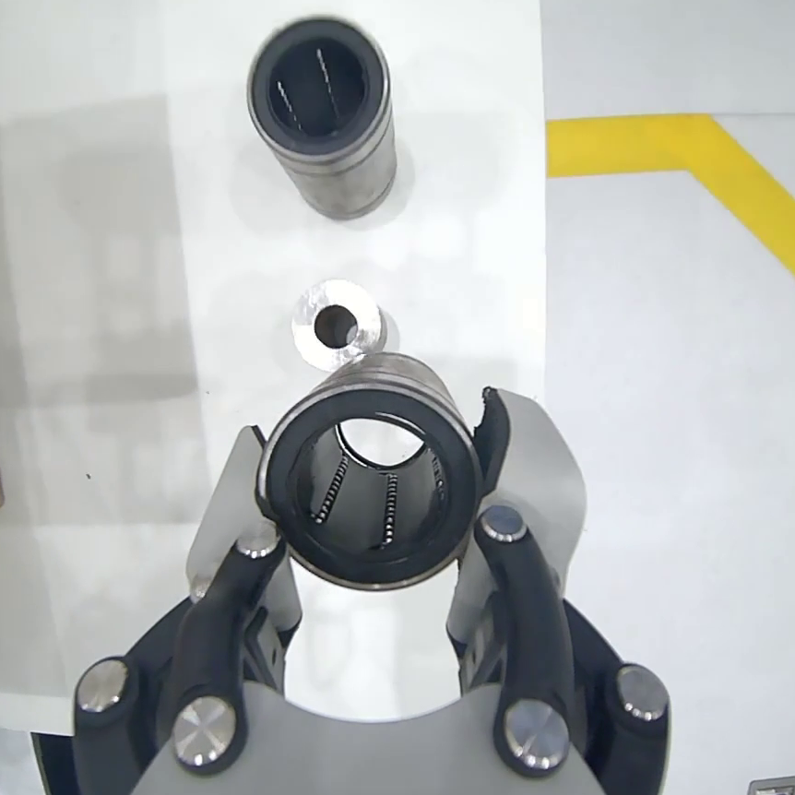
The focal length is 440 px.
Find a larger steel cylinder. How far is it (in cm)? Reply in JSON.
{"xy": [320, 106], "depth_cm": 18.8}
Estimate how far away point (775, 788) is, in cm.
83.4
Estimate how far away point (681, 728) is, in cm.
84.4
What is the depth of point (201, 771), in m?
0.054
